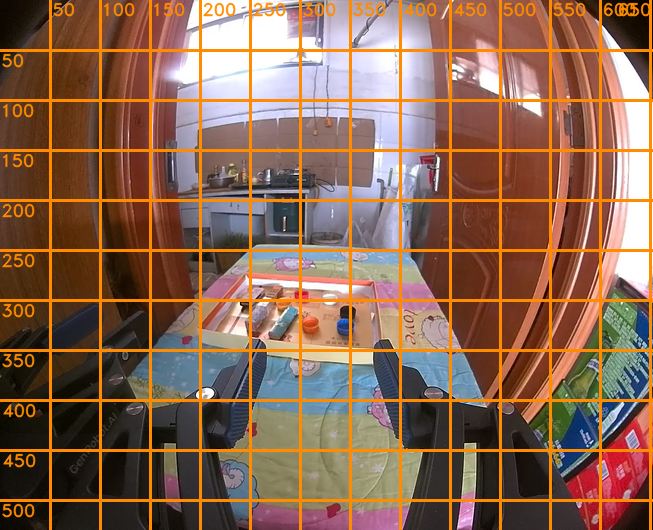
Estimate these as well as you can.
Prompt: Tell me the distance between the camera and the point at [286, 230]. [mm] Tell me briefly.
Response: Around 2039 millimetres.

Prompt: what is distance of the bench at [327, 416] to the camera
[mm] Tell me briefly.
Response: Roughly 280 millimetres from the viewpoint.

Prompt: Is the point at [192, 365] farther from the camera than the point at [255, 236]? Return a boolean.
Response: False

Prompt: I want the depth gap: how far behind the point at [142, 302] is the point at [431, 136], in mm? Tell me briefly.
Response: Estimated 1573 millimetres.

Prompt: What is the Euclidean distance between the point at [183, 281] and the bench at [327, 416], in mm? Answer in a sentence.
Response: That's roughly 394 millimetres.

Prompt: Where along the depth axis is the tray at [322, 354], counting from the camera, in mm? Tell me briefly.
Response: Approximately 362 millimetres.

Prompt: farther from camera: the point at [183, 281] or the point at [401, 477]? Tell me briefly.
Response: The point at [183, 281], I'd say.

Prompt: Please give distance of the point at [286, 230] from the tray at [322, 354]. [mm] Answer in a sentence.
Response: They're about 1777 millimetres apart.

